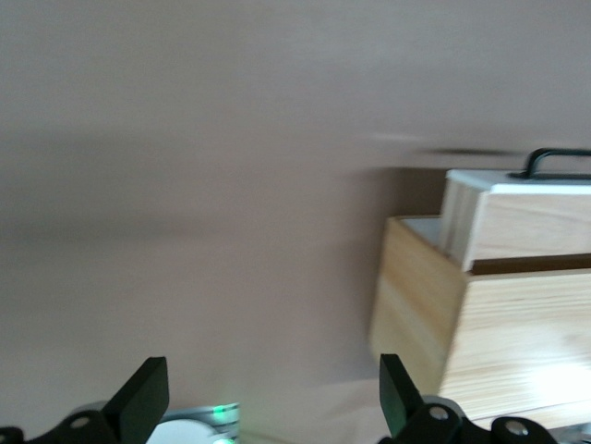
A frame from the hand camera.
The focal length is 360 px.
Operator: What's the range from the camera to point (147, 117)? A rough figure will do.
Robot: ~44 cm
Operator: Which has more distance from the camera: point (414, 123) or the cabinet located at (489, 324)?
Robot: Point (414, 123)
Operator: Ranking the drawer located at (517, 222) and point (577, 171) by distance from the camera, which comes out farther?
Robot: Point (577, 171)
Operator: How far is point (283, 156) from me, looking through this camera? A rough figure will do.
Robot: ~49 cm
Operator: what depth is point (571, 287) at
A rough figure will do.
Robot: ~43 cm
